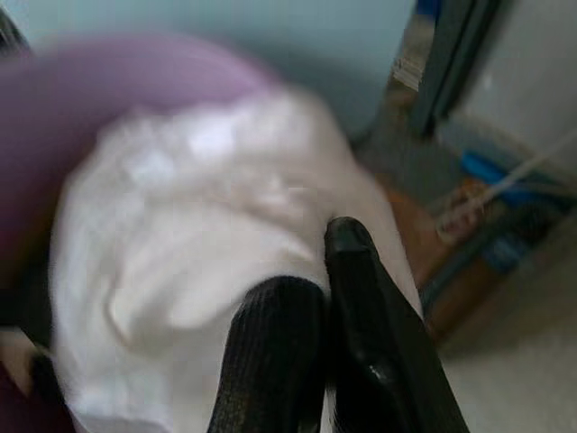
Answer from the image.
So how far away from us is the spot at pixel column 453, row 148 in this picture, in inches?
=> 33.6
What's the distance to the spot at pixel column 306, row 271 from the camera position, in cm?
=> 6.9
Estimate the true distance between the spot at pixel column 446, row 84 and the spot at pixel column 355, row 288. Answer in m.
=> 0.849
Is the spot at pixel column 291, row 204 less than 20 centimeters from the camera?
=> yes
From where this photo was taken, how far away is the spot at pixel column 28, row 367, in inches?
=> 10.1
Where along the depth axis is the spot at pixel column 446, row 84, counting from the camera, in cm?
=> 79.1
